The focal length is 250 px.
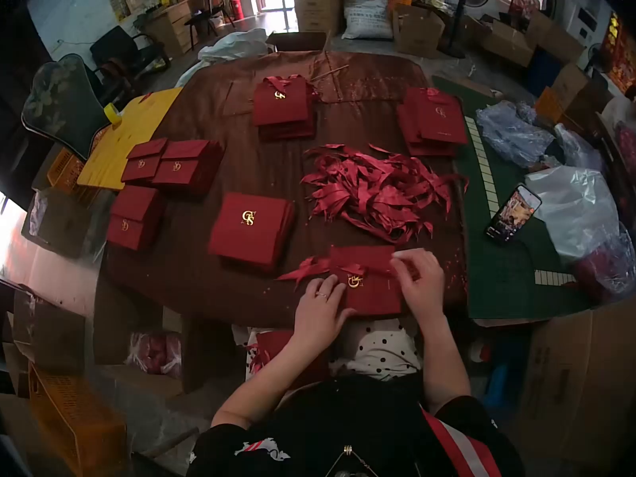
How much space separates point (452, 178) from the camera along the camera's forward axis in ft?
1.795

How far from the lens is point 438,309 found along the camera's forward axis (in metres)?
0.356

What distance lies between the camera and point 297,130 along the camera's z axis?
61.9 cm

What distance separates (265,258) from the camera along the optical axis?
19.02 inches

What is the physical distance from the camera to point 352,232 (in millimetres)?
517

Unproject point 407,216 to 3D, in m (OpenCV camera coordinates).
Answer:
(0.192, -0.048, 0.498)

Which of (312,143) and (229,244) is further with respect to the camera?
(312,143)

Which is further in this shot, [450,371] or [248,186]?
[248,186]

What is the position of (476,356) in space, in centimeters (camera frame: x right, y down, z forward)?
(60.8, 45.3, 70.9)

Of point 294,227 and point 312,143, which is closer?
point 294,227

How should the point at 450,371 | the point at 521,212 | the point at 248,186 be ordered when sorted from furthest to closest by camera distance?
the point at 248,186 → the point at 521,212 → the point at 450,371

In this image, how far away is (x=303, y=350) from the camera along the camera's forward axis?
1.212ft

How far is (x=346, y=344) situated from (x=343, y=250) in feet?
0.770

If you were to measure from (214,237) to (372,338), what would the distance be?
0.414 m

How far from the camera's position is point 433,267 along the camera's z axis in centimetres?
36.3

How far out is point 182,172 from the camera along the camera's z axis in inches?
20.92

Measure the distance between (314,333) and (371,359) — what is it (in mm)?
211

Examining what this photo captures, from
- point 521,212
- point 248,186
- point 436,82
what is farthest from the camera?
point 436,82

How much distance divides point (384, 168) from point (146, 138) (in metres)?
0.866

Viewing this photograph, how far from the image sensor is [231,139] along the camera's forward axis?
62.8 cm

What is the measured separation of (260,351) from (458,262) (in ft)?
1.588

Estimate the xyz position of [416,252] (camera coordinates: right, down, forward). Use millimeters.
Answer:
(161, 24, 377)

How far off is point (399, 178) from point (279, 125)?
1.175ft
